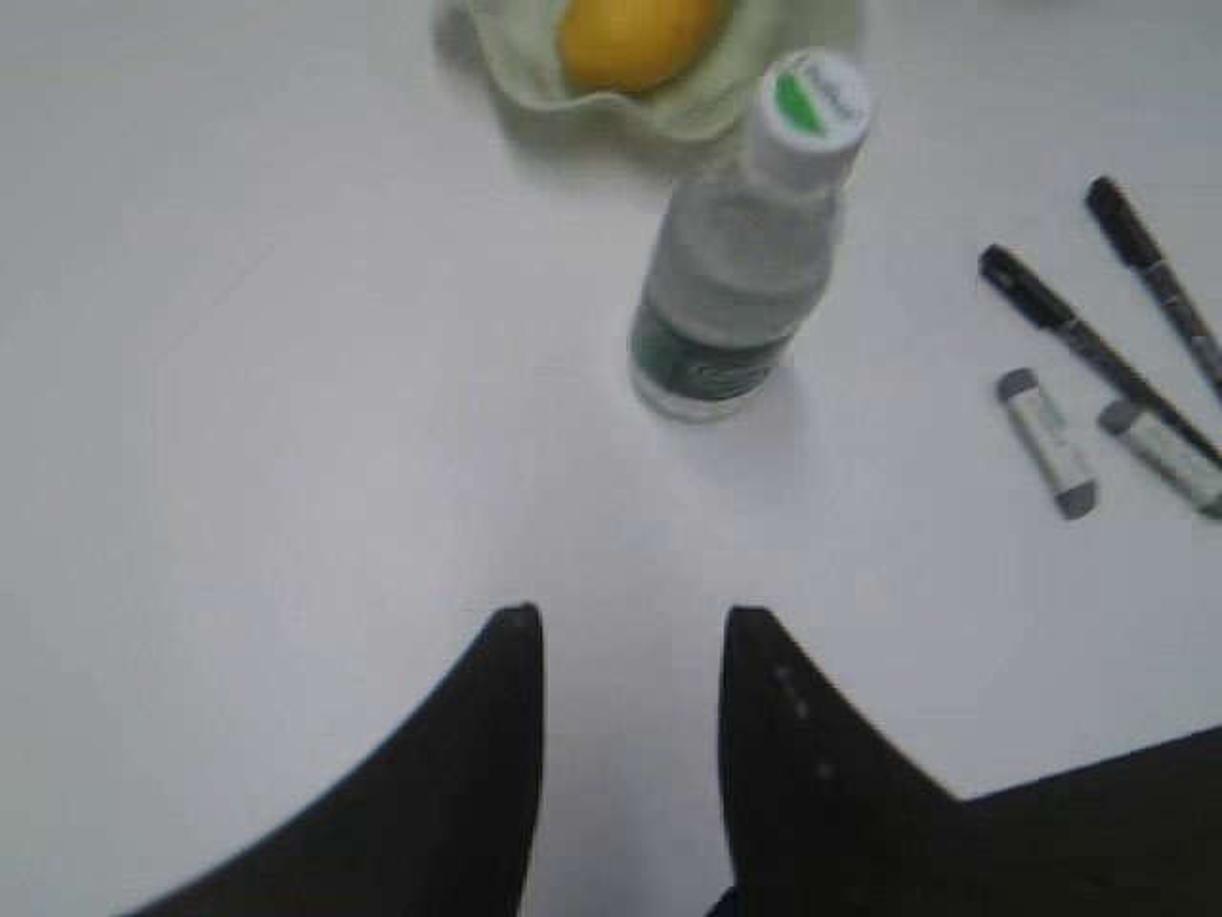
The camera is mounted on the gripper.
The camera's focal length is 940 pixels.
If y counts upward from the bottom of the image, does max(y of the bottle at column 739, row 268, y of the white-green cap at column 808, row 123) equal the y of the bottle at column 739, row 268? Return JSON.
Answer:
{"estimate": "no"}
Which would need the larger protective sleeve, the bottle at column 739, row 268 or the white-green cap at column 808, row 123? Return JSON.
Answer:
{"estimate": "the bottle"}
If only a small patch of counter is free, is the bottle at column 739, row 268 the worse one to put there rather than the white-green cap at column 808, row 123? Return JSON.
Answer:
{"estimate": "yes"}
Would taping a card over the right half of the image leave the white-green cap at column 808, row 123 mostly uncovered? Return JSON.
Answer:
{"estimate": "no"}
